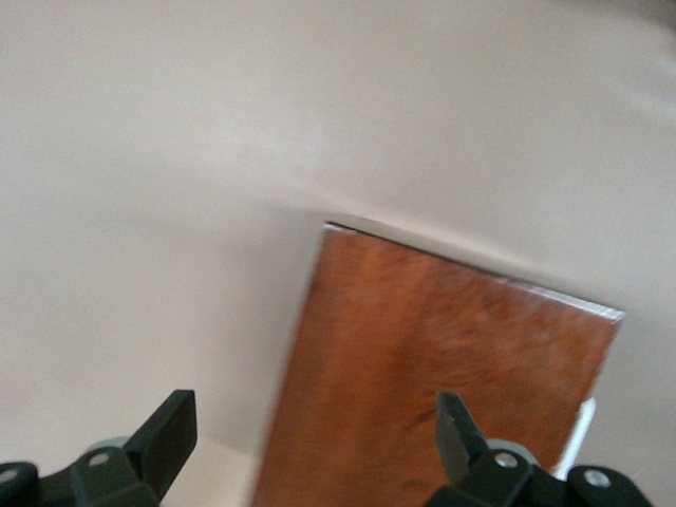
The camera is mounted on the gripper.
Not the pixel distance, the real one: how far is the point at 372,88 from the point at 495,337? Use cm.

36.5 cm

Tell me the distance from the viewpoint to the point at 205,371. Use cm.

63.8 cm

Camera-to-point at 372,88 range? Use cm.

54.5 cm

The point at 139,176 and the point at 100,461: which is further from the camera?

the point at 139,176

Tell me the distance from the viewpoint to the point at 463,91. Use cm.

52.5 cm

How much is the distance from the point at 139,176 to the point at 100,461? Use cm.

59.7 cm

